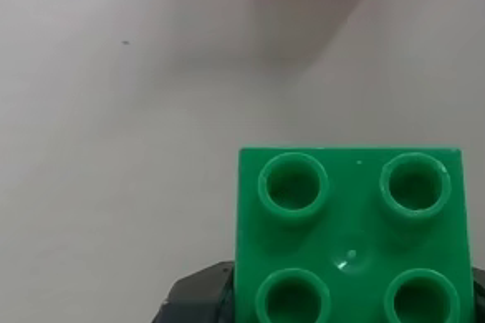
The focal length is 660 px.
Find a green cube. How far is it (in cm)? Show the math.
Position in the image: (355, 289)
Edge pixels: (235, 273), (470, 273)
Apparent span = 470 - 235 = 235 px
Actual span ≈ 3.1 cm
Depth = focal length · actual span / apparent span = 660 · 3.1 / 235 = 8.7 cm
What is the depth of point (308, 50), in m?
0.14
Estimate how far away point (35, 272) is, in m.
0.13
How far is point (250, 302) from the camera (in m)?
0.09
